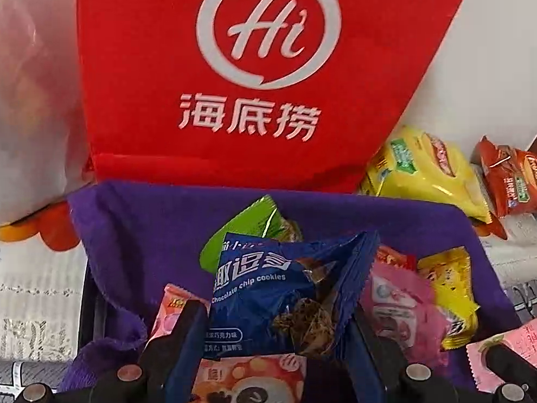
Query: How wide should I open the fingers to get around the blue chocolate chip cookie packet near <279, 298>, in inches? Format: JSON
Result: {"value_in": 2.1}
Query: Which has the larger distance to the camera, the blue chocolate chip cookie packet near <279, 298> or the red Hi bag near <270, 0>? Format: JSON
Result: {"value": "red Hi bag"}
